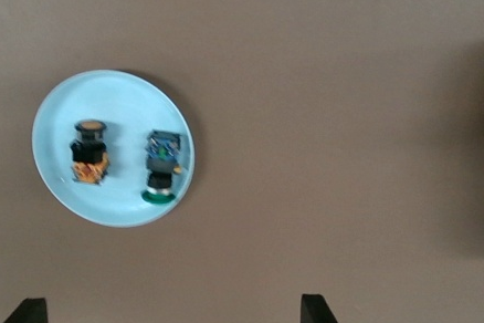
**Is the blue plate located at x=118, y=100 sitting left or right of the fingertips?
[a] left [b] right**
a

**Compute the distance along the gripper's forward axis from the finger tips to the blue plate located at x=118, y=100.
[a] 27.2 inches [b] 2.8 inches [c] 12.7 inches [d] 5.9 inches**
c

